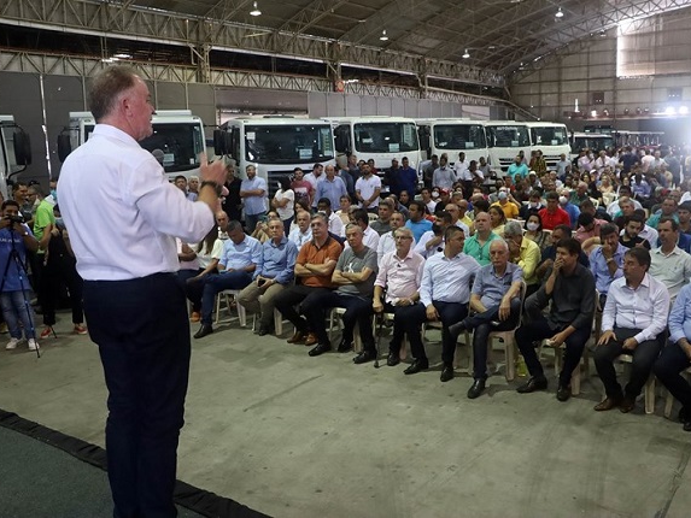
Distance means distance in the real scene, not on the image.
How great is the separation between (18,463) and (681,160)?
77.4 ft

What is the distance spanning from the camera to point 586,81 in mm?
37926

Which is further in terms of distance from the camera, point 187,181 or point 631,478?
point 187,181

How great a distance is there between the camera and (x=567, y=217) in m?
8.46

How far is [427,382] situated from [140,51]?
19.2 metres

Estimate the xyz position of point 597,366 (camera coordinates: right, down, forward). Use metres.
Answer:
(1.90, 0.81, 4.76)

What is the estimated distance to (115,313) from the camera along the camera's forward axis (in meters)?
2.23

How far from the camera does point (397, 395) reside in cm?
514

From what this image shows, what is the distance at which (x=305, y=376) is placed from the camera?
18.5ft

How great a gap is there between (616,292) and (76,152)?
4167 mm

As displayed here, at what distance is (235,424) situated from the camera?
15.2 feet

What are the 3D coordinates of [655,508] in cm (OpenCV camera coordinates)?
(166, 134, 338)

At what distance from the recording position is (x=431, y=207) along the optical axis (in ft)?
35.7

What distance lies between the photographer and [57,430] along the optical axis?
4528 mm

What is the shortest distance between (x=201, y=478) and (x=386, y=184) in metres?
11.1

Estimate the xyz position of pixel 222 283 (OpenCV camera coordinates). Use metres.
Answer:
(-1.42, 0.29, 7.33)

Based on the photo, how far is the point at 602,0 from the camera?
3127 cm

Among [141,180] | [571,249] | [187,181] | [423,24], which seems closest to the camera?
[141,180]

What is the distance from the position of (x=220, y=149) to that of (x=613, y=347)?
9.48m

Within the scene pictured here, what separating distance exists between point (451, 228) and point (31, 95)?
11.8m

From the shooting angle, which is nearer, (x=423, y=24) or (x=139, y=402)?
(x=139, y=402)

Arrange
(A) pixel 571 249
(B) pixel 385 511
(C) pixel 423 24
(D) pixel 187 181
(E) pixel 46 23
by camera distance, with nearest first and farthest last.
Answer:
(B) pixel 385 511
(A) pixel 571 249
(D) pixel 187 181
(E) pixel 46 23
(C) pixel 423 24

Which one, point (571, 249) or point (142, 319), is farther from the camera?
point (571, 249)
